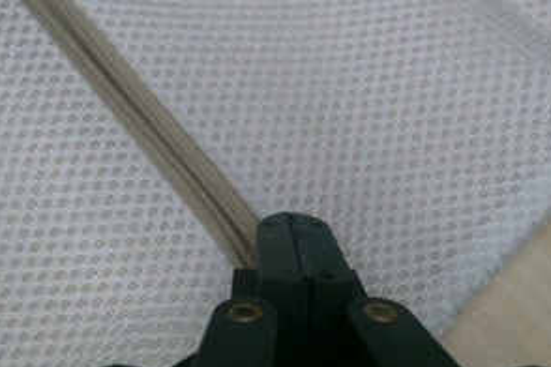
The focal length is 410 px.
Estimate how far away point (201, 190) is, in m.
0.119
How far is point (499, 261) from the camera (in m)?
0.112
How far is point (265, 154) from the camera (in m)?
0.121
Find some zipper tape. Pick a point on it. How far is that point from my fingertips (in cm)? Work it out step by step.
Where the fingertips would meet: at (286, 248), depth ≈ 11.2 cm
Zipper tape: at (139, 113), depth ≈ 12.6 cm
Forward = object depth − fingertip depth = 12.6 − 11.2 = 1.4 cm
Right of the fingertips ≈ -4.4 cm
Down from the fingertips ≈ -4.1 cm
Total distance = √(forward² + right² + down²) = √(1.4² + (-4.4)² + (-4.1)²) = 6.2 cm
